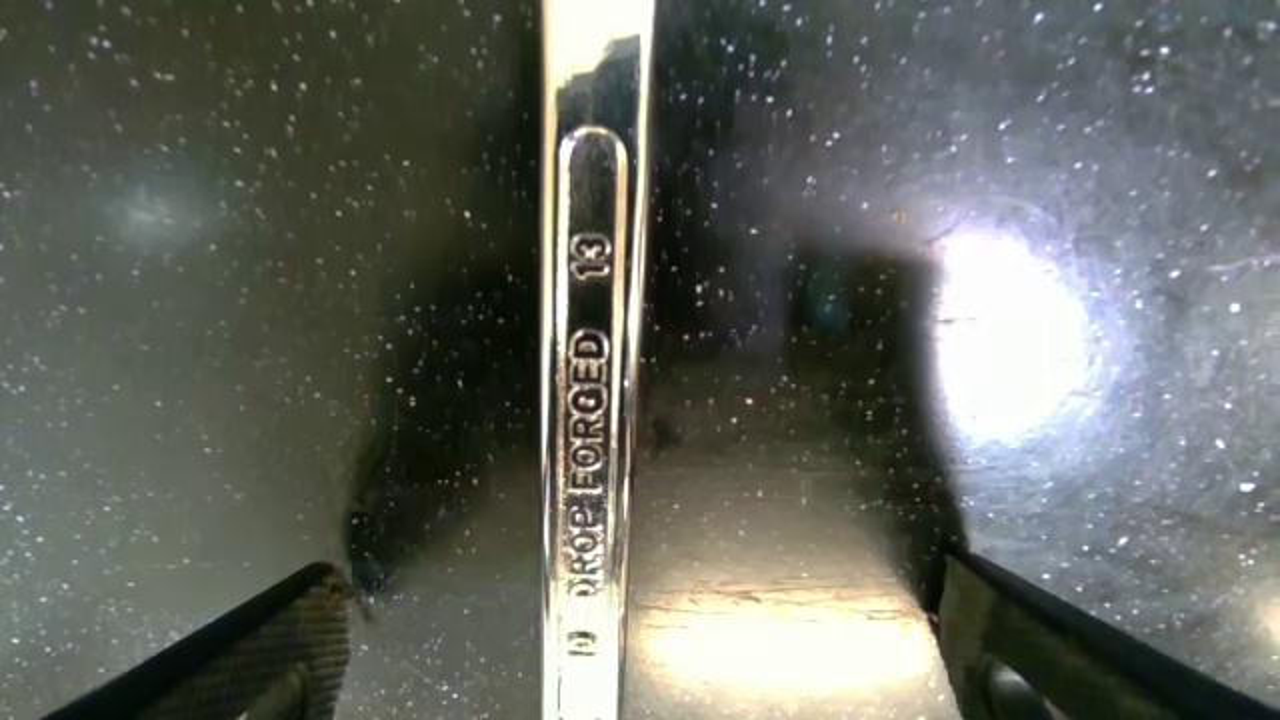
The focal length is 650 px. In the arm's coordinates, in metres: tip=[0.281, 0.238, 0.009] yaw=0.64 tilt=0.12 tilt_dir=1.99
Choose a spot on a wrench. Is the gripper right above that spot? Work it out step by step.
Wrench: at (597, 401)
Where the gripper would land: (628, 593)
Offset right in the picture: about -0.004 m
Offset up in the picture: about 0.032 m
Picture right, in the arm's axes = (cos(yaw), sin(yaw)) = (cos(0.64), sin(0.64)) = (0.802, 0.597)
Picture up, in the arm's axes = (-sin(yaw), cos(yaw)) = (-0.597, 0.802)
Move = offset right * picture right + offset up * picture up = -0.004 * (0.802, 0.597) + 0.032 * (-0.597, 0.802) = (-0.022, 0.023) m
Target = tip + move = (0.281, 0.238) + (-0.022, 0.023) = (0.259, 0.261) m
Distance to move = sqrt((-0.022)^2 + 0.023^2) = 0.032 m
Lined up (within 0.02 m)? 0.032 >= 0.02, so no
